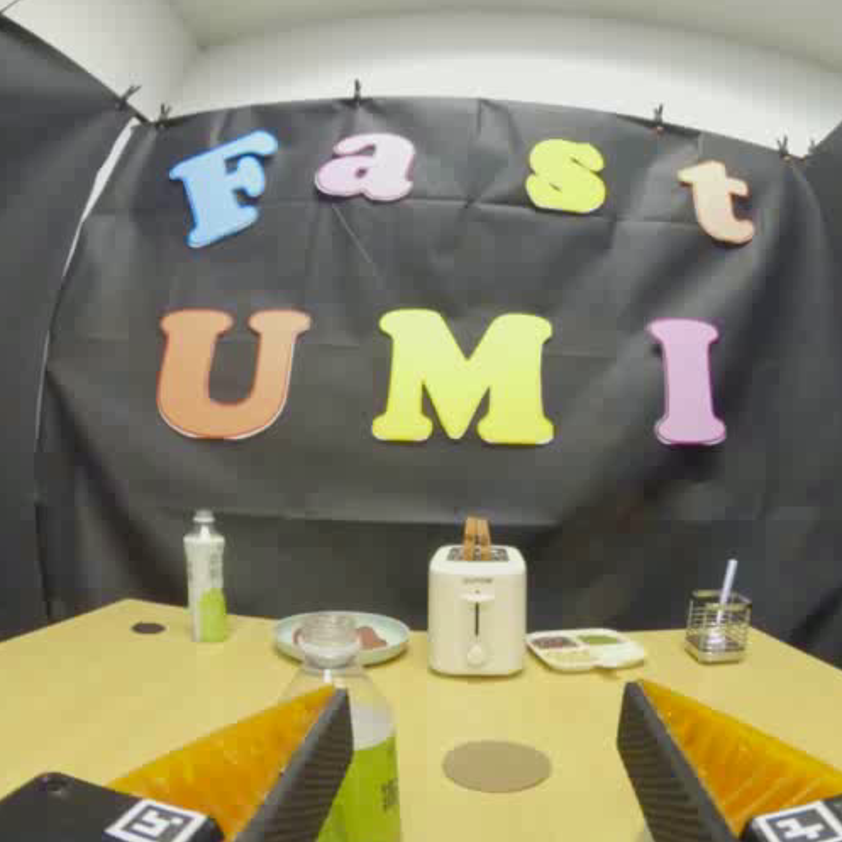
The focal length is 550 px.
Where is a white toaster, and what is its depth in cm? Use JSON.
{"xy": [476, 587], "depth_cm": 63.2}
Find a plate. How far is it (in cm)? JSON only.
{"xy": [393, 632], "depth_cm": 77.8}
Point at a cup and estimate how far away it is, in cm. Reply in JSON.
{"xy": [719, 615], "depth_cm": 68.5}
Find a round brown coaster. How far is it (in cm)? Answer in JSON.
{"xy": [485, 764], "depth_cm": 39.5}
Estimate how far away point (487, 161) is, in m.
0.993
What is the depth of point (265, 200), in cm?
95.0
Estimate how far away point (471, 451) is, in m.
0.965
